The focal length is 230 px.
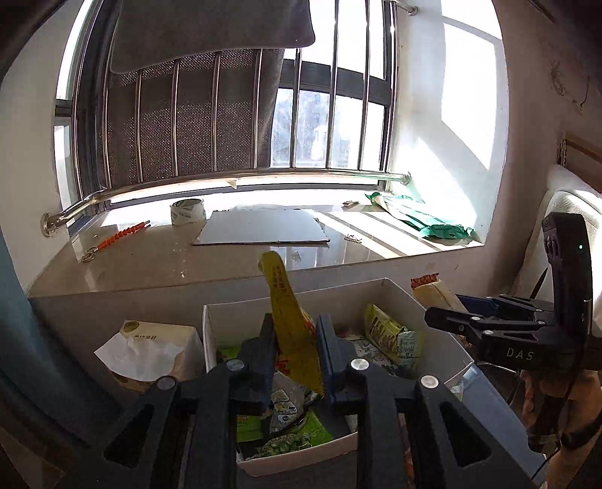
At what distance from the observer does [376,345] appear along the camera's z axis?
1.077 ft

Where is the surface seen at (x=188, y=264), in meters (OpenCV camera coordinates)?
(-0.189, 0.007, 0.374)

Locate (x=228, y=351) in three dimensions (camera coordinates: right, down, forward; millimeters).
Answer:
(-103, 138, 320)

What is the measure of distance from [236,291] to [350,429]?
26.8 centimetres

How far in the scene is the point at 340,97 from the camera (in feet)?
2.124

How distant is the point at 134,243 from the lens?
0.434 metres

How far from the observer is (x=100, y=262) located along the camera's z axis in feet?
1.174

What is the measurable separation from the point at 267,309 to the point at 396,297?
20.3 centimetres

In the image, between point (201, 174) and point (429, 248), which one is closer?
point (429, 248)

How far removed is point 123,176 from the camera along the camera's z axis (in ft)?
1.852

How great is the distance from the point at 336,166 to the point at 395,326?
632mm

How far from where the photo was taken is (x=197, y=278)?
0.341 meters

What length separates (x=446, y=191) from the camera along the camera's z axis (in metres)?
0.659

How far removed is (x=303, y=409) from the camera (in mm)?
257

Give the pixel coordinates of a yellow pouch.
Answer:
[291,323]

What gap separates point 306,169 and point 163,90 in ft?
1.808

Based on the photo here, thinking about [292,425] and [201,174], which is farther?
[201,174]

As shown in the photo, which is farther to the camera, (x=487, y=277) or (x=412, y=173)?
(x=412, y=173)
